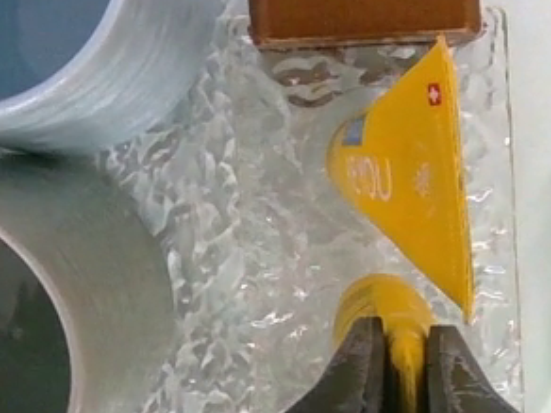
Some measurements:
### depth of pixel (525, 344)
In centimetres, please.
28.6 cm

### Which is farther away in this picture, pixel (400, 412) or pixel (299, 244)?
pixel (299, 244)

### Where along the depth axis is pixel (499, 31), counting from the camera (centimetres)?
28.1 cm

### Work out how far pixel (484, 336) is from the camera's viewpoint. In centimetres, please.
28.7 cm

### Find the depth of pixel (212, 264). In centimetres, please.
29.1 cm

